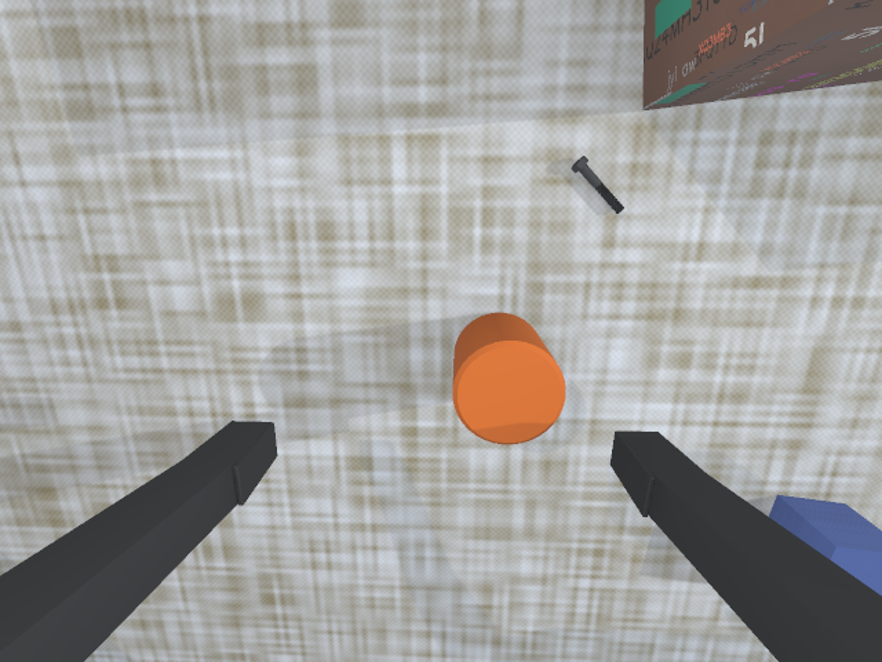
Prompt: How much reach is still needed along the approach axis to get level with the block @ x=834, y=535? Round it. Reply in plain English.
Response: Looks like 2 centimetres.

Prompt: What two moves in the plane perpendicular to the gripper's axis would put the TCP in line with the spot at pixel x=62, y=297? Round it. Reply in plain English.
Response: I'd say 14 centimetres left and 3 centimetres up.

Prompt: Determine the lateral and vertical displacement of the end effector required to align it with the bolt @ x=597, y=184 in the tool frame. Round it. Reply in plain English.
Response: Translate 5 centimetres right and 6 centimetres up.

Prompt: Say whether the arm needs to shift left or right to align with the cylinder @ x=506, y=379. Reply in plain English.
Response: The cylinder @ x=506, y=379? right.

